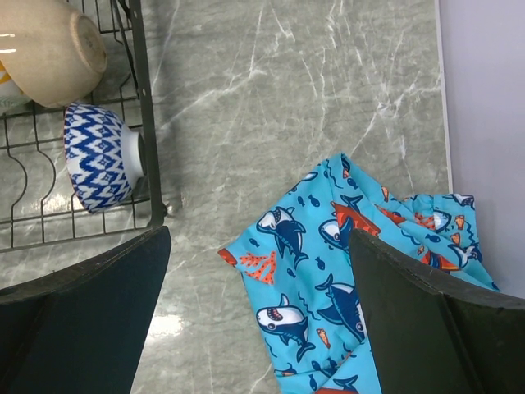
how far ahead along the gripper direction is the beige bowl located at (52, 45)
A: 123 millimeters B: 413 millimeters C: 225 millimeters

C

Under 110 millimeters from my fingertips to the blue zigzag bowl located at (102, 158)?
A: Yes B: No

B

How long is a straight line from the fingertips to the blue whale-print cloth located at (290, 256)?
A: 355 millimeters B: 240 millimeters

B

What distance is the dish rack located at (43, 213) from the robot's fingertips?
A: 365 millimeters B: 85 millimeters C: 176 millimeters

A

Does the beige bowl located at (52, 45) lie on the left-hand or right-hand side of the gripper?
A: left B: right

A

